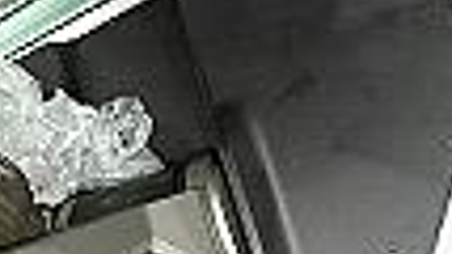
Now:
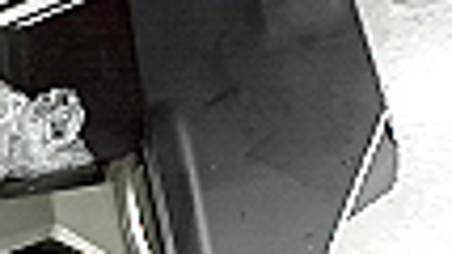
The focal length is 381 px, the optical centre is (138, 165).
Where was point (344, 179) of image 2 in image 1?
[448, 165]
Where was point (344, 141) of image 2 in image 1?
[444, 123]
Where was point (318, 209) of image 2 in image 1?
[420, 198]
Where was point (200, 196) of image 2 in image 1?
[282, 195]
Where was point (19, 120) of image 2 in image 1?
[90, 133]
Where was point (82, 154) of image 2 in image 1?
[150, 162]
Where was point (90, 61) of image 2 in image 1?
[150, 67]
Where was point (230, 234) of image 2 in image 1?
[320, 232]
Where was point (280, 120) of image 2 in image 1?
[365, 106]
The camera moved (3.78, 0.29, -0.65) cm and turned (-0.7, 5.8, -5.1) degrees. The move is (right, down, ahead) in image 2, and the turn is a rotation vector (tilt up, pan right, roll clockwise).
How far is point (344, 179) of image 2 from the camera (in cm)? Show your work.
In image 1: (448, 165)
Lens distortion: small
Without the rotation = (448, 165) rotated by (0.7, -5.8, 5.1) degrees = (388, 184)
Disparity in x = 388 - 344 = 44 px
Pixels from centre = 388 - 138 = 250 px
Depth = (focal length × move right - pixels from centre × move ahead) / disparity = (381 × 3.78 - 250 × (-0.65)) / 44 = (1440.18 - (-162.5)) / 44 = 1602.68 / 44 = 36.4 cm
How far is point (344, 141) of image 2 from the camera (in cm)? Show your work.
In image 1: (444, 123)
Lens distortion: small
Without the rotation = (444, 123) rotated by (0.7, -5.8, 5.1) degrees = (388, 145)
Disparity in x = 388 - 344 = 44 px
Pixels from centre = 388 - 138 = 250 px
Depth = (focal length × move right - pixels from centre × move ahead) / disparity = (381 × 3.78 - 250 × (-0.65)) / 44 = (1440.18 - (-162.5)) / 44 = 1602.68 / 44 = 36.4 cm
